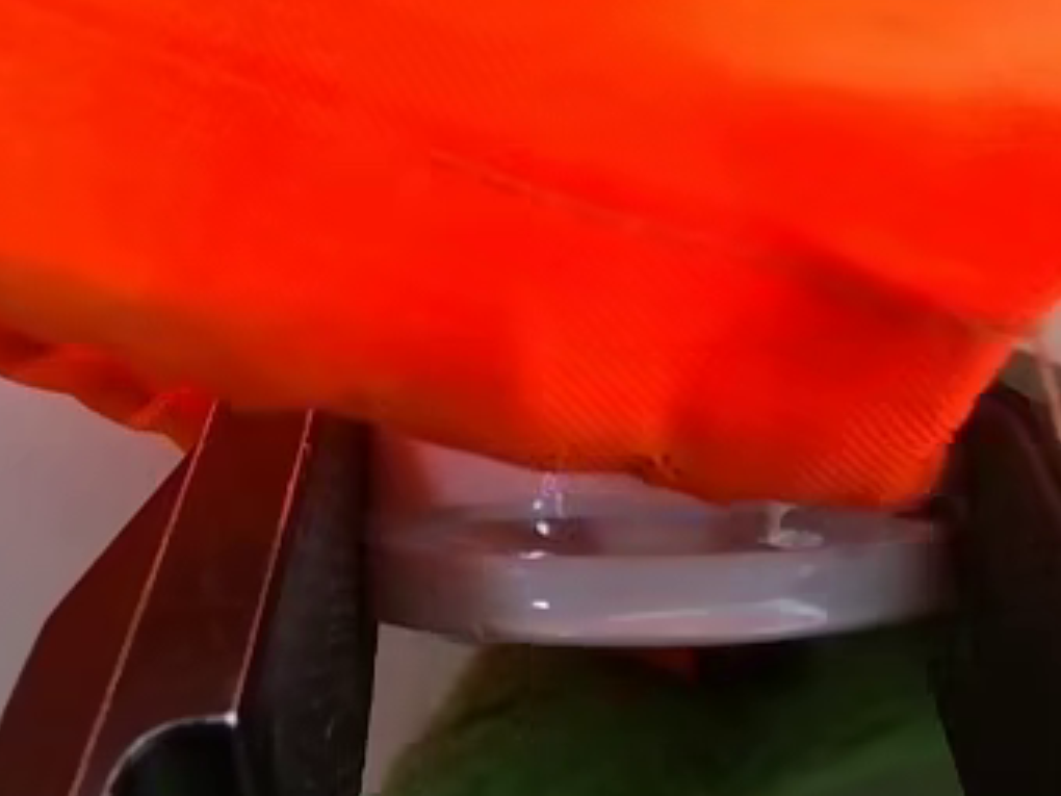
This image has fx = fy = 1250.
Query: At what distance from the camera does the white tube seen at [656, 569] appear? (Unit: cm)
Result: 6.4
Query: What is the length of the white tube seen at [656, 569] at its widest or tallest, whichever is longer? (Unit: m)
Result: 0.030
